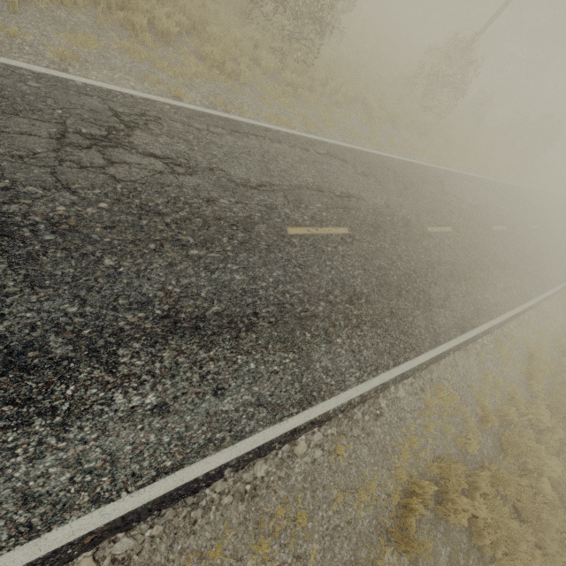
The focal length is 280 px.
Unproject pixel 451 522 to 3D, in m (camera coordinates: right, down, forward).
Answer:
(3.00, 4.27, 5.05)

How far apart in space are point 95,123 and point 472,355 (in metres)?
10.8

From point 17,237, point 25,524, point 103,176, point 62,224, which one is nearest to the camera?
point 25,524

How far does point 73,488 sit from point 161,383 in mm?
1329

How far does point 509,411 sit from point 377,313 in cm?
473

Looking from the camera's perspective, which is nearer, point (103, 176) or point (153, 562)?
point (153, 562)

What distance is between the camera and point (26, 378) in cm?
324

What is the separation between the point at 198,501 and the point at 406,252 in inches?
305

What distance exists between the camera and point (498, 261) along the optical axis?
38.8 ft

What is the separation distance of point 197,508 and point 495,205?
59.9 ft

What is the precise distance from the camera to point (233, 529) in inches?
148

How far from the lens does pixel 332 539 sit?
4.32m

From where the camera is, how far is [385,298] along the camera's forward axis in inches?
279

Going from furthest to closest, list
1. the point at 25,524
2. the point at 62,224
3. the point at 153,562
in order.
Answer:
the point at 62,224
the point at 153,562
the point at 25,524

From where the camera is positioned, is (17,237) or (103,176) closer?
(17,237)

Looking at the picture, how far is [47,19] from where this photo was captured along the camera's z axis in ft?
19.7

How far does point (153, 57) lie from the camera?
274 inches

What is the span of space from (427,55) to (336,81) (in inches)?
293

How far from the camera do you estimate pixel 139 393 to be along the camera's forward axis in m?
3.72

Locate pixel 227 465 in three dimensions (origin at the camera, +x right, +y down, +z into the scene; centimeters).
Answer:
(-77, 255, 395)

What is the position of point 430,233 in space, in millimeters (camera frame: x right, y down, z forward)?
(5085, -1695, 9773)

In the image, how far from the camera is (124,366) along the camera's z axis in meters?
3.76

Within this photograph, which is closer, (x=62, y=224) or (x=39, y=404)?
(x=39, y=404)
